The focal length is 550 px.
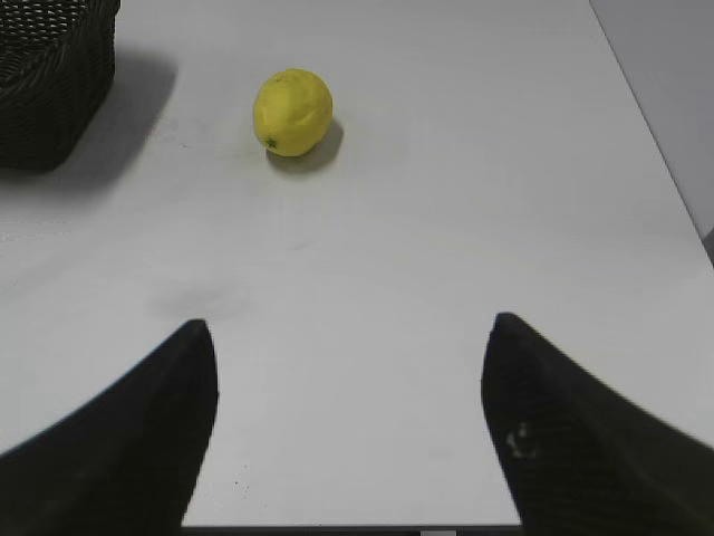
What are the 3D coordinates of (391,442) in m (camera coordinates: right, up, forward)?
(0.019, -0.116, 0.326)

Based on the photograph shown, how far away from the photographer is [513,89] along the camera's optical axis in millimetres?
516

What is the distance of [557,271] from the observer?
398 mm

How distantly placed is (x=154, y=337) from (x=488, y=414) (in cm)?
29.4

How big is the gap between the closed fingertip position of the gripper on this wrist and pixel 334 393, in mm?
232

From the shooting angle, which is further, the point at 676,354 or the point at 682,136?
the point at 682,136

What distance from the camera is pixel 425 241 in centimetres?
41.3

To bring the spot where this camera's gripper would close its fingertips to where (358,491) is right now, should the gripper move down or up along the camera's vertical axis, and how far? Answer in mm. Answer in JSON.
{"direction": "down", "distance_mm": 112}

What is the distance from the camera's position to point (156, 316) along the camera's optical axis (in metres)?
0.37

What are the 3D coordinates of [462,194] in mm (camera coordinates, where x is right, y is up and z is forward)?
(83, 43, 441)

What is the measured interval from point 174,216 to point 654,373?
0.35m

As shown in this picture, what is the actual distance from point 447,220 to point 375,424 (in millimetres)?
169

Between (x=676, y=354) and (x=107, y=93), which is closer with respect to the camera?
(x=676, y=354)

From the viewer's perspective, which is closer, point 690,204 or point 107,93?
point 690,204

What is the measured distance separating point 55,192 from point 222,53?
0.21 m

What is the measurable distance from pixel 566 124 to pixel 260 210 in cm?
27.9

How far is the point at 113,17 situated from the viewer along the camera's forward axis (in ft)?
1.45

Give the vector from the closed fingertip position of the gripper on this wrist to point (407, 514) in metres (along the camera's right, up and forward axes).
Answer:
(0.028, -0.121, 0.183)

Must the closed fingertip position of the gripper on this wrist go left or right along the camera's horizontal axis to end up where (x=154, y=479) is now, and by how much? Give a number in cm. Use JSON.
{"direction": "left", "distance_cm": 3.1}

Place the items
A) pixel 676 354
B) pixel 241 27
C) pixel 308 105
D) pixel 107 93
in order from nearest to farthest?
pixel 676 354 < pixel 308 105 < pixel 107 93 < pixel 241 27

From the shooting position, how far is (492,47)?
55.4 centimetres

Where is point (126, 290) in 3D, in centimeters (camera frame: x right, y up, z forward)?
(-16.3, -3.0, 38.5)

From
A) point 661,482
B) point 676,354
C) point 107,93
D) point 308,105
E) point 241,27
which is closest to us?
point 661,482

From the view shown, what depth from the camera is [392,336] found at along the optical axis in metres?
0.37

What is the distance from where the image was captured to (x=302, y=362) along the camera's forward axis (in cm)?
35.5

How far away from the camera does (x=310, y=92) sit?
0.43 meters

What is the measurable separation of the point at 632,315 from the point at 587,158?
14.9 centimetres
